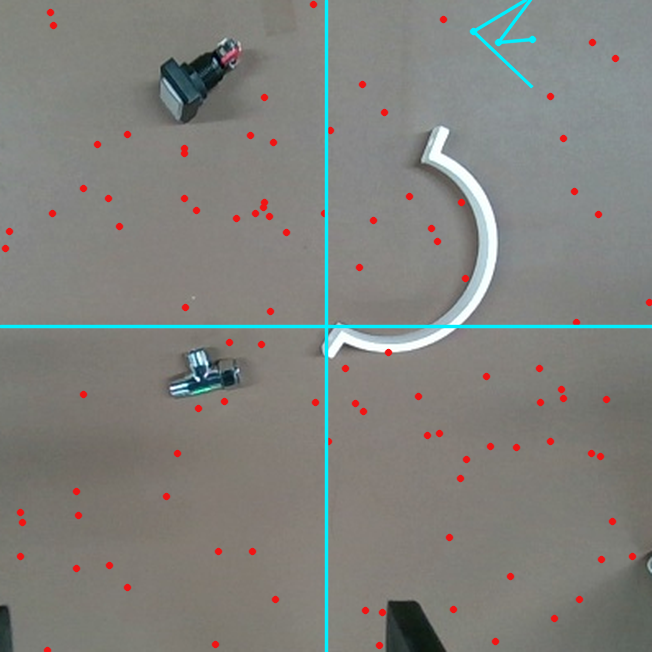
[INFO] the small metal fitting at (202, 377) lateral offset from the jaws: Left 0.024 meters.
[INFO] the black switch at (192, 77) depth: 0.445 meters.
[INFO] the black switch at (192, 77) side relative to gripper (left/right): Left.
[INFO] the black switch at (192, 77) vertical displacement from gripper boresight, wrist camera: Up 0.248 meters.
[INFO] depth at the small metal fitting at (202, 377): 0.531 meters.
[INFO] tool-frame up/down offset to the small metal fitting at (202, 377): Up 0.030 meters.
